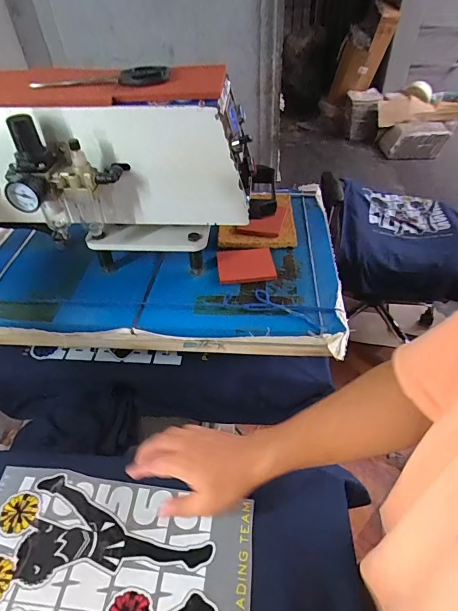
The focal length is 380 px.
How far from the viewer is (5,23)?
3.807ft

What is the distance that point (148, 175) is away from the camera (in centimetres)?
50.0

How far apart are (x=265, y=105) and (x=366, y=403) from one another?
1430 millimetres

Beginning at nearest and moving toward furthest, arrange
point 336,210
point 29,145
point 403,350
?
point 403,350, point 29,145, point 336,210

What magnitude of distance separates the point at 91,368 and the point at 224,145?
1.433 ft

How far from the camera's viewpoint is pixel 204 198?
1.684ft

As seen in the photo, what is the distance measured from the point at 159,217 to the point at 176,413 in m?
0.338

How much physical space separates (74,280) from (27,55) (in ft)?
3.587

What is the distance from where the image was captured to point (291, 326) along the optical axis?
0.523 metres

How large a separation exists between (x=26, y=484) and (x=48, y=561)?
105 millimetres

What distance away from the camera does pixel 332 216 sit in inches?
57.89

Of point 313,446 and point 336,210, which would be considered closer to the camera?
point 313,446

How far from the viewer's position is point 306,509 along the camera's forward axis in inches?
18.90

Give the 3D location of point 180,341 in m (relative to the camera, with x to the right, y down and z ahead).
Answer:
(-0.070, 0.052, 0.542)

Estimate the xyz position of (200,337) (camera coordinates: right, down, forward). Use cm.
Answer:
(-4.0, 4.6, 53.2)

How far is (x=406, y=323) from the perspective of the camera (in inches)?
76.22

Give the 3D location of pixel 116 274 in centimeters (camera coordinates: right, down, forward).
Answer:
(-18.2, -5.0, 60.6)

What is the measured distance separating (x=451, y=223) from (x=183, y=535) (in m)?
1.602

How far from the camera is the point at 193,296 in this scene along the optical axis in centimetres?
57.6

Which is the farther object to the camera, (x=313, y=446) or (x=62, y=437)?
(x=62, y=437)

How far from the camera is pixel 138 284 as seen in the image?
1.925 feet

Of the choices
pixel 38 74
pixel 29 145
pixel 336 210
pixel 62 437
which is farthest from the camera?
pixel 336 210

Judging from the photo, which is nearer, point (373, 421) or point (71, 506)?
point (373, 421)
